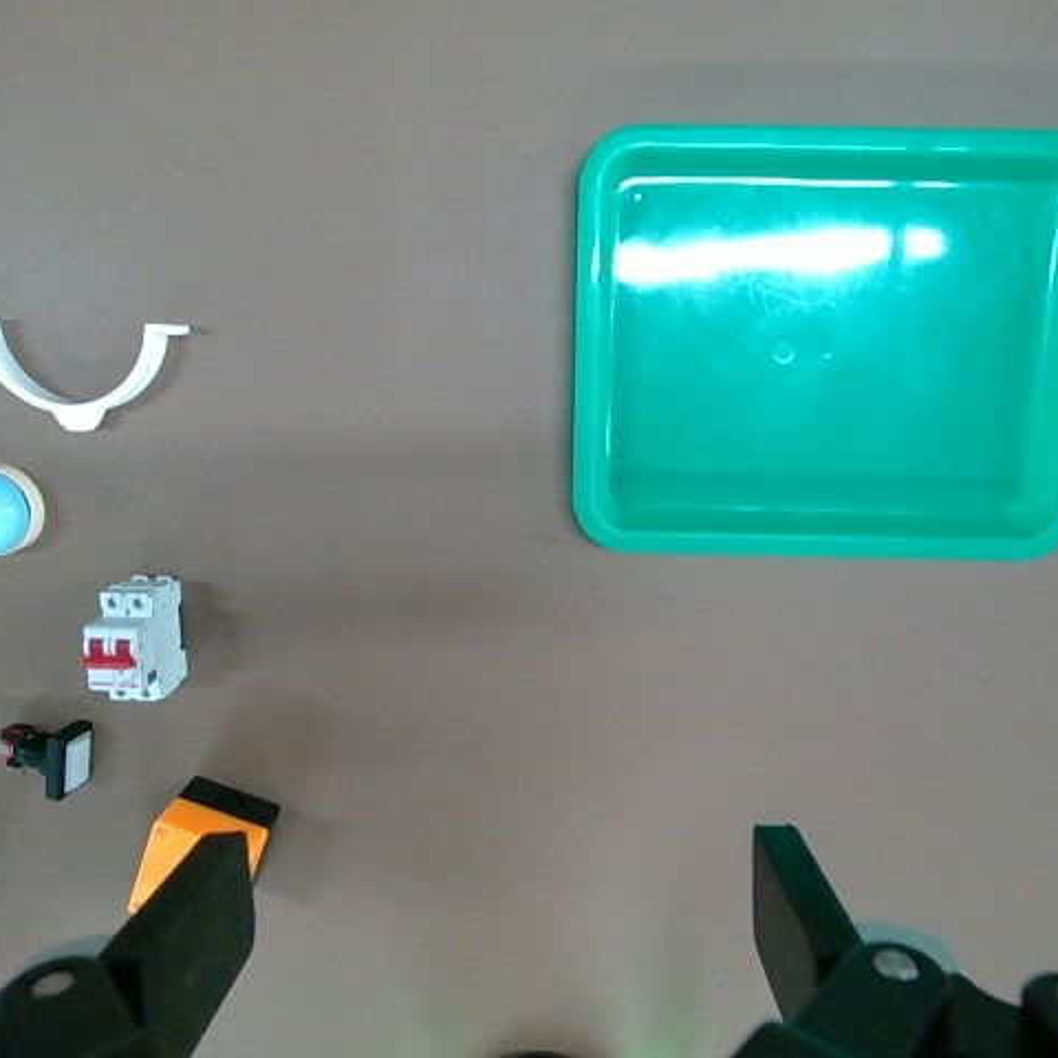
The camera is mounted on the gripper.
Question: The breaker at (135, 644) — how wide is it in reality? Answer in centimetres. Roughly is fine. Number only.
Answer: 6

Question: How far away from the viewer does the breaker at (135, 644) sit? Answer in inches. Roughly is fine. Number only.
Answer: 22

